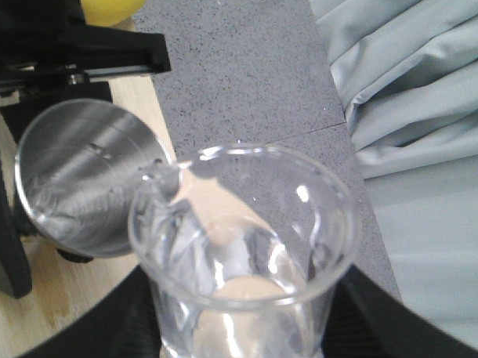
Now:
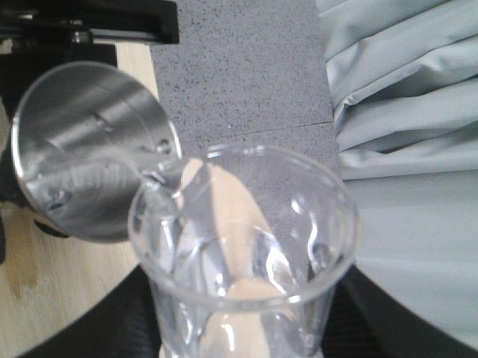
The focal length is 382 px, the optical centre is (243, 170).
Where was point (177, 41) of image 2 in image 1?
[169, 69]
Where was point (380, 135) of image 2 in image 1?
[394, 129]
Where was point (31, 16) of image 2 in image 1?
[33, 67]
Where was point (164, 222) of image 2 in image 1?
moved
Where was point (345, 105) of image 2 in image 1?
[355, 104]
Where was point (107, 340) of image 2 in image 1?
on the gripper
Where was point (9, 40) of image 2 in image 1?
[17, 91]
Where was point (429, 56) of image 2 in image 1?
[431, 44]
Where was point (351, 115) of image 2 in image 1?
[363, 113]
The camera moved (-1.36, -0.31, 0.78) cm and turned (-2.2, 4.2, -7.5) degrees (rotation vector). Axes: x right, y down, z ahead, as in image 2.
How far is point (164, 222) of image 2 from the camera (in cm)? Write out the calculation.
Same point in image 1: it moved, so can't triangulate
Depth ≈ 11.3 cm
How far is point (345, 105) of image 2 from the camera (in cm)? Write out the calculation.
Same point in image 1: (355, 104)
Lens distortion: small
With the camera's turn undone = (355, 104) rotated by (2.2, -4.2, 7.5) degrees = (334, 103)
Parallax in x = 334 - 345 = -11 px
Pixels from centre = 334 - 243 = 91 px
Depth = (focal length · move right - pixels from centre · move ahead) / parallax = (382 · (-1.36) - 91 · 0.78) / (-11) = (-519.52 - 70.98) / (-11) = -590.5 / (-11) = 53.7 cm
